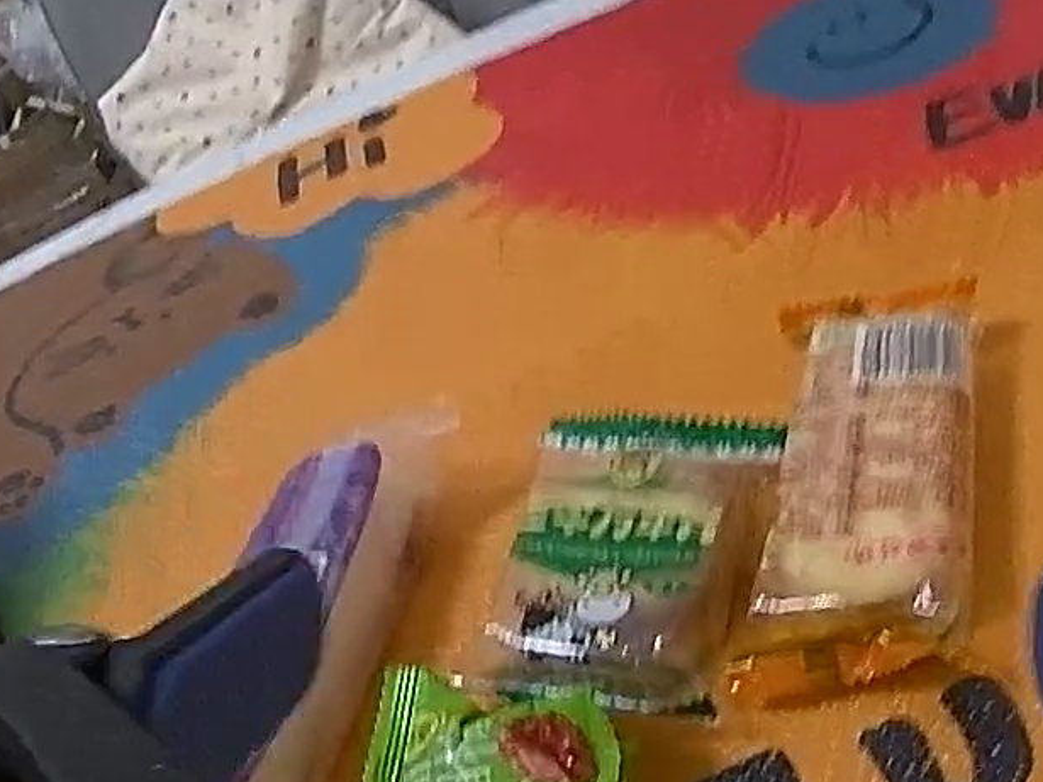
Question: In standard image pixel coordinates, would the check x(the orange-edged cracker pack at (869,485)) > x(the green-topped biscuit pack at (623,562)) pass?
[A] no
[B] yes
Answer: [B]

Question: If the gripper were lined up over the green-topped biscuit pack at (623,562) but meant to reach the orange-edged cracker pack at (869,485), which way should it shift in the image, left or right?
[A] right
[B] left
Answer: [A]

